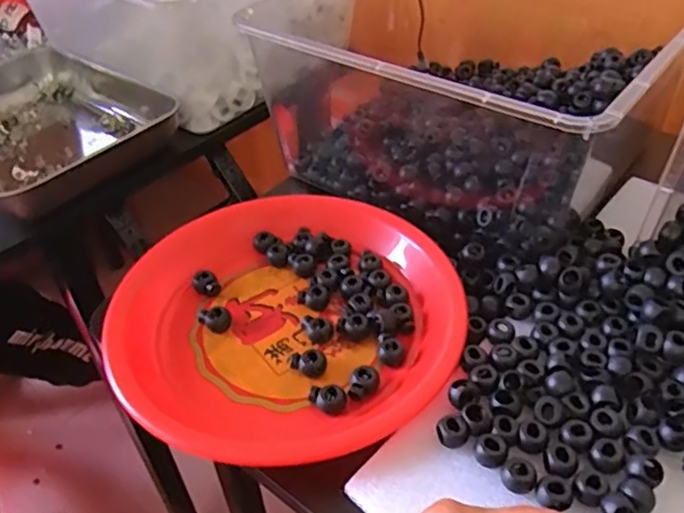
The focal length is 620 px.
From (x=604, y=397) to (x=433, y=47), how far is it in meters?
0.72

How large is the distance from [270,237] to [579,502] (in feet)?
0.91

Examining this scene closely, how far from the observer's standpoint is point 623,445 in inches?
12.85

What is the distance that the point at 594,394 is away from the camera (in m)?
0.35

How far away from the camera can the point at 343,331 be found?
1.351 feet

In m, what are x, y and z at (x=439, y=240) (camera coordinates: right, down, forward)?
(0.075, -0.012, 0.473)

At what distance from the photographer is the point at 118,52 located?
2.342 ft

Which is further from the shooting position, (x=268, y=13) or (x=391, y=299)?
(x=268, y=13)

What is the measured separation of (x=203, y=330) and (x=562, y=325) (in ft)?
0.77

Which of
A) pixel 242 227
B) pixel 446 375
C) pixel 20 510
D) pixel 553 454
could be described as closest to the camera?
pixel 553 454

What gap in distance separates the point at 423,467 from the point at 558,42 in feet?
2.27

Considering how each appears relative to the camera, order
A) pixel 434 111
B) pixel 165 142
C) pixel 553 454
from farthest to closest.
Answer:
1. pixel 165 142
2. pixel 434 111
3. pixel 553 454

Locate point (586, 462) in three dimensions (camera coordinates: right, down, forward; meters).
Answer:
(0.129, 0.109, 0.325)

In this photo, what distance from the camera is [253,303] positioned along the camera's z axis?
440mm

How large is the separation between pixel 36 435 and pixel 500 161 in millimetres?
1115

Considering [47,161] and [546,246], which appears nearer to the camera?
[546,246]

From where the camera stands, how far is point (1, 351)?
2.971 feet

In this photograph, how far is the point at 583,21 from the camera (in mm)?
809

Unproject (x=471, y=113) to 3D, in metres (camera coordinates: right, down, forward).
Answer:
(0.115, -0.127, 0.551)

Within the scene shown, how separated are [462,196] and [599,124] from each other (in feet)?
0.46

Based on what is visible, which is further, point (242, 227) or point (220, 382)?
point (242, 227)

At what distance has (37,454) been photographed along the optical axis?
1180mm

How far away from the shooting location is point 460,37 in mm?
921
